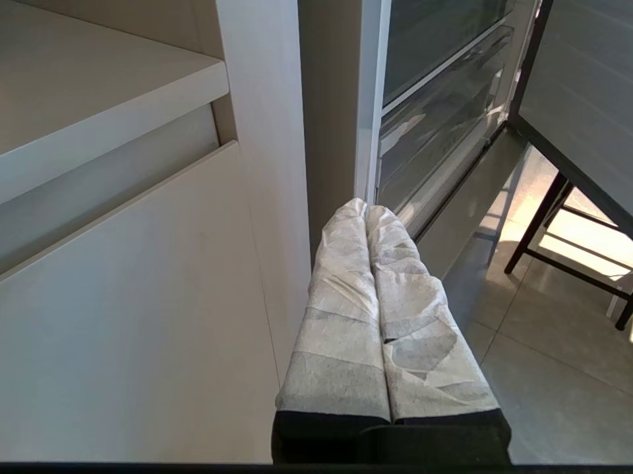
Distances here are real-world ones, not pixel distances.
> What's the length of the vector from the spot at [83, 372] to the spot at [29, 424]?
About 3.6 centimetres.
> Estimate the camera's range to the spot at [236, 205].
About 32.0 centimetres.
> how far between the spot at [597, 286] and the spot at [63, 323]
About 168.8 centimetres.
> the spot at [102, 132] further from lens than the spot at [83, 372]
No.
